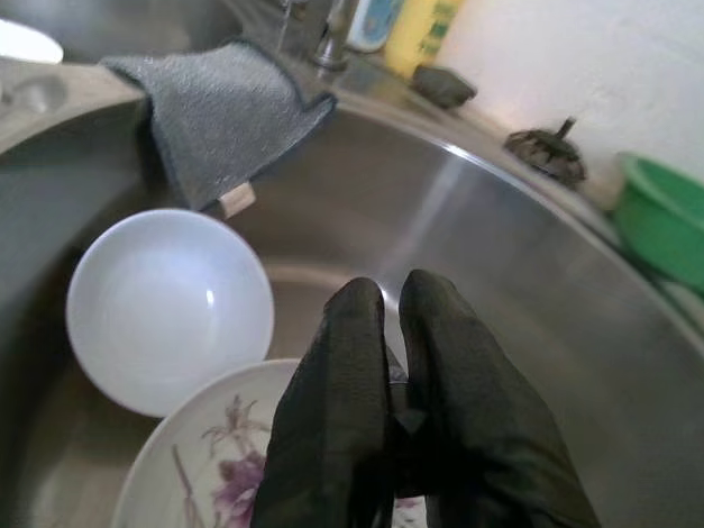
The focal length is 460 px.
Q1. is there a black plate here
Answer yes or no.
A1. no

Q2. Find a white bowl and give the pixel.
A2. (171, 310)

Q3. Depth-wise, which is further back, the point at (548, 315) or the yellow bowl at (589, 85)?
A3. not in this picture

Q4. From this vantage point, how far off is the point at (375, 83) (centimeters)? Roughly is fine.
A4. approximately 39cm

Q5. I'm trying to figure out if the flowered plate at (204, 478) or the point at (145, 41) is closer to the camera. Which?
A5. the flowered plate at (204, 478)

